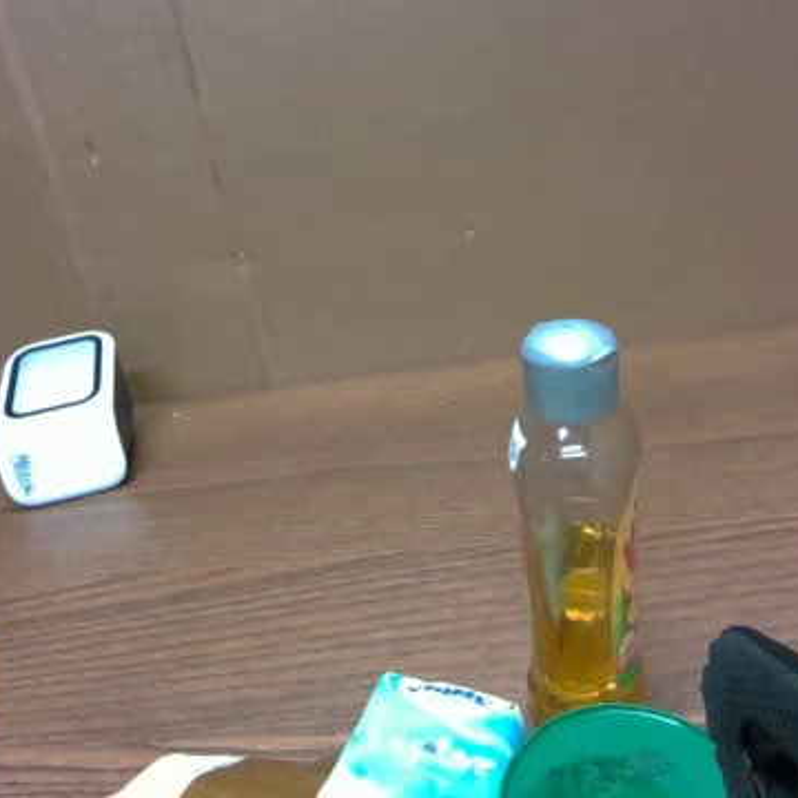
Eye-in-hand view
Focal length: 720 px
Please report the distance between the fingertips and the tissue pack at (422, 743). Report lengths in m. Answer: 0.152 m
Say whether the arm needs to shift left or right to align with the jar at (612, 752). Answer: Right
how far do I still have to push forward to be even with the jar at (612, 752)
Report lengths in m. Answer: 0.062 m
